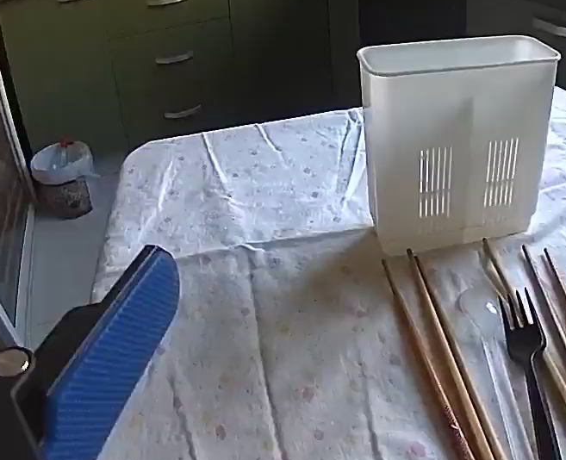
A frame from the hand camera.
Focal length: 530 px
which is deeper the surface at (469, 332) or the surface at (374, 17)
the surface at (374, 17)
Estimate how far from the lens the surface at (354, 56) is.
6.1 ft
I need to know: is the surface at (463, 386) over 0.6 ft from the camera? (yes/no)
yes
Can you tell how far the surface at (32, 299) is from the camera?
4.9 ft
The surface at (136, 83) and the surface at (446, 413): which one is nearer to the camera?
the surface at (446, 413)
Calculate the distance from the surface at (374, 17) to the surface at (463, 386).
5.1 ft
